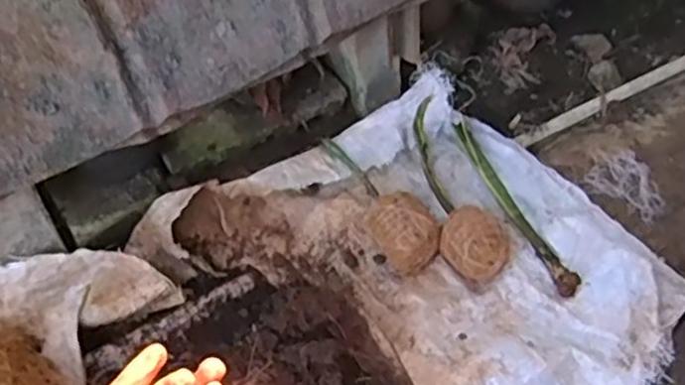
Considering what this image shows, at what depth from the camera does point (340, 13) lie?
779 mm

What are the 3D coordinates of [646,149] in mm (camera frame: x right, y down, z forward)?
(425, -60, 993)

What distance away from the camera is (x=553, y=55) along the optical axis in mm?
1115

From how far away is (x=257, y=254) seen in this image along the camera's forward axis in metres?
0.908

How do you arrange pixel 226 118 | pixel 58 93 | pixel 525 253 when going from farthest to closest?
pixel 226 118 > pixel 525 253 > pixel 58 93

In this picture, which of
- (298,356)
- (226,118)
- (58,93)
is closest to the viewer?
(58,93)

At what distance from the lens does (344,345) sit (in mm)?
820

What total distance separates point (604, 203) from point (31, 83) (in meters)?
0.710

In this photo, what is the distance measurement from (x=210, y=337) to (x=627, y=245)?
517mm

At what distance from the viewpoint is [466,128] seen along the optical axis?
1.013 m

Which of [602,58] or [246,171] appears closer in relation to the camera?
[246,171]

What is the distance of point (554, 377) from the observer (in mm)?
788

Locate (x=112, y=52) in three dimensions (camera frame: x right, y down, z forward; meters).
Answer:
(-0.214, -0.131, 0.662)

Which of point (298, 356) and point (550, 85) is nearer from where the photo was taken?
point (298, 356)

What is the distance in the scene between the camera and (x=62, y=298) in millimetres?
876

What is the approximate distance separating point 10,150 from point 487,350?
53.4 cm

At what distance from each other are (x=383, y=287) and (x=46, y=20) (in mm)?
491

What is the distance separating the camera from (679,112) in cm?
102.6

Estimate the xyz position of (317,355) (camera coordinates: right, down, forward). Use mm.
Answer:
(-28, 183, 797)

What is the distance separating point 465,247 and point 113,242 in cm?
44.0

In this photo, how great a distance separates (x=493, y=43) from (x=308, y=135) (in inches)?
13.59

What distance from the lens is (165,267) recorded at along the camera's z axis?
909 millimetres

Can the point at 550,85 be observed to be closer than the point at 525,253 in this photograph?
No
